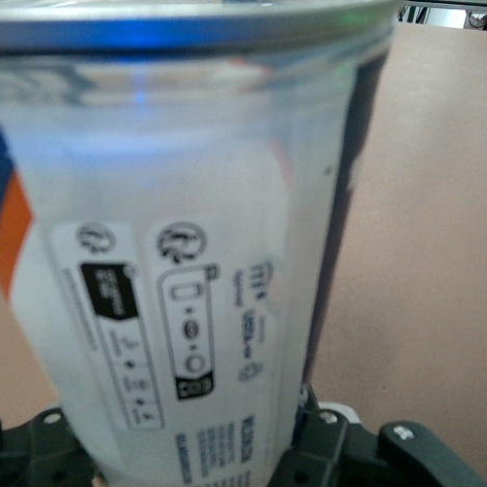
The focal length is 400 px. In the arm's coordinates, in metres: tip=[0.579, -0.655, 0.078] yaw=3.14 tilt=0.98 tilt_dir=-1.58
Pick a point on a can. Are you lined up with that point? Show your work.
Can: pixel (144, 157)
Where the gripper would land, going straight down: (217, 471)
Offset right in the image ≈ 0.000 m
Offset up in the image ≈ -0.044 m (measured in the arm's xy plane; from this camera angle, the point appears above the landing spot)
Image right, in the arm's axes = (cos(yaw), sin(yaw)) = (cos(3.14), sin(3.14)) = (-1.000, 0.002)
Image up, in the arm's axes = (-sin(yaw), cos(yaw)) = (-0.002, -1.000)
Move = offset right × image right + offset up × image up = 0.000 × (-1.000, 0.002) + (-0.044) × (-0.002, -1.000) = (0.000, 0.044) m
New position = tip + move = (0.579, -0.655) + (0.000, 0.044) = (0.579, -0.611) m
Length of the move = √(0.000² + 0.044²) = 0.044 m
Lined up (within 0.02 m)? 0.044 ≥ 0.02, so no
